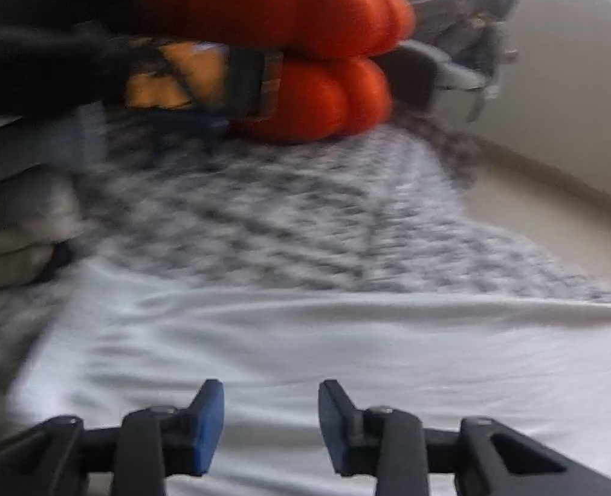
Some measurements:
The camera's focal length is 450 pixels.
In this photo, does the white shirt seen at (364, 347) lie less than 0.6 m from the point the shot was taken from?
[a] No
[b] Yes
b
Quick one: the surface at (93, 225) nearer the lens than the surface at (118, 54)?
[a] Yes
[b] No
b
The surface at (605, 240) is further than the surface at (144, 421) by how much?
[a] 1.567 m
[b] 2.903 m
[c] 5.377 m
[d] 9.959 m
a
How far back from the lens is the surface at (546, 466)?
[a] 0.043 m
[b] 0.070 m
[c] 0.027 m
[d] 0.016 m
b
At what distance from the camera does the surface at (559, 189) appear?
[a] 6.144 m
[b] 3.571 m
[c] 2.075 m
c
